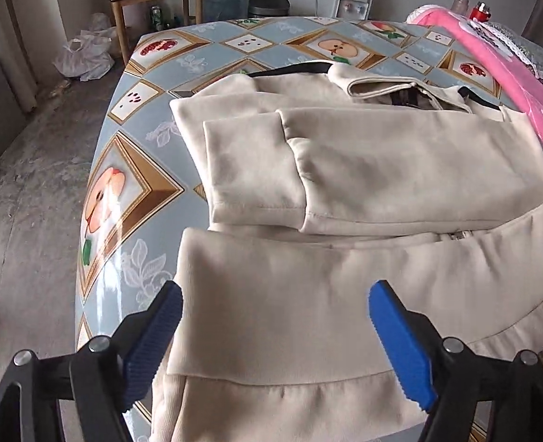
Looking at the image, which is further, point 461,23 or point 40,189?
point 40,189

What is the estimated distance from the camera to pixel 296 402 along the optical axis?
5.60 inches

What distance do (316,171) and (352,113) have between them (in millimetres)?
99

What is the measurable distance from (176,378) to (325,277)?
0.357 ft

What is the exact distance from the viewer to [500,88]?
39.0 cm

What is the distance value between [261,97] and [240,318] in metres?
0.214

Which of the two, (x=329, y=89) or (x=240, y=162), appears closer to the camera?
(x=240, y=162)

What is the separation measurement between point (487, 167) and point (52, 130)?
1.351 meters

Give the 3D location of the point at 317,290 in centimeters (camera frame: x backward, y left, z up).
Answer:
(-17.8, -2.9, -4.4)

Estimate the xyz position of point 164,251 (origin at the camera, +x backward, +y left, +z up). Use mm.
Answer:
(-202, 78, -23)

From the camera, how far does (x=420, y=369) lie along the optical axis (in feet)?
0.221

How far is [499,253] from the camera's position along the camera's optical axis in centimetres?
20.5

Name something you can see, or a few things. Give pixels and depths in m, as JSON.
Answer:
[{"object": "fruit-patterned table", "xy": [139, 157], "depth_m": 0.250}, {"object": "beige jacket", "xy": [367, 176], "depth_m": 0.234}]

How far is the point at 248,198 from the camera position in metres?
0.195

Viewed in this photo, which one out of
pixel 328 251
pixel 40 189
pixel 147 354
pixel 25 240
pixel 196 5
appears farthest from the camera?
pixel 196 5

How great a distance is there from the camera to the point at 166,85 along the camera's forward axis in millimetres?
314

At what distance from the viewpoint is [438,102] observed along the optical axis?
0.299 m

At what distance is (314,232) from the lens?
0.652 ft
